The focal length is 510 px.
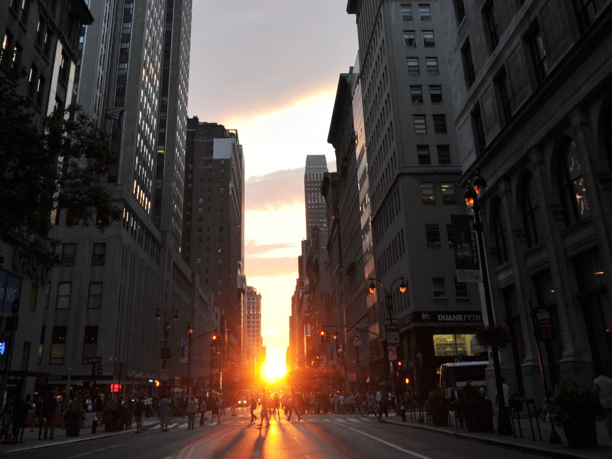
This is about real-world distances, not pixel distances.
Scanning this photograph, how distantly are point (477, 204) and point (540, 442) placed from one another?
8541 millimetres

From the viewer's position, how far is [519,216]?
30115 millimetres

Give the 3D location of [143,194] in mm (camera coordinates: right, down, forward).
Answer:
(-25439, -5408, 77173)

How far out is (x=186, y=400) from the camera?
50.9 meters

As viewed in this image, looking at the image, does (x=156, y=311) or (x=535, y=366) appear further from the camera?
(x=156, y=311)

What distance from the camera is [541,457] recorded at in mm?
13291

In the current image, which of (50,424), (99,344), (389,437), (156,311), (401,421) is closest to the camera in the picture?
(389,437)

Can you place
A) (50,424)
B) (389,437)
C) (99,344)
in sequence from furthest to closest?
(99,344), (50,424), (389,437)

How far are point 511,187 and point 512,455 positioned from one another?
1998 cm

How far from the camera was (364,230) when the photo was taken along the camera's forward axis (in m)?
78.6

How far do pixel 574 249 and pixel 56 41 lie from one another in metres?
35.5

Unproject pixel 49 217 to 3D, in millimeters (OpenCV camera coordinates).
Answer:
(-9313, -425, 17633)

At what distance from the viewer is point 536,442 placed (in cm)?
1551

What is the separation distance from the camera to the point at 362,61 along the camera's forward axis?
3012 inches

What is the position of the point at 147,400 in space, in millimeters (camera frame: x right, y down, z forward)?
(-14567, 15735, 45373)

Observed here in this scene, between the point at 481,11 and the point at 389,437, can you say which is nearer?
the point at 389,437

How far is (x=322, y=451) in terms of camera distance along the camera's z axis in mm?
14830

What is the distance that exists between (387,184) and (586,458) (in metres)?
52.3

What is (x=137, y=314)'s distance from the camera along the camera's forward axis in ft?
222

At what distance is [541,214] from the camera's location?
88.2ft

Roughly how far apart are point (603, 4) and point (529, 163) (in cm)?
826

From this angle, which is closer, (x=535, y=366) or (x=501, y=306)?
(x=535, y=366)

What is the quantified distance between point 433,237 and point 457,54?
21.4 meters
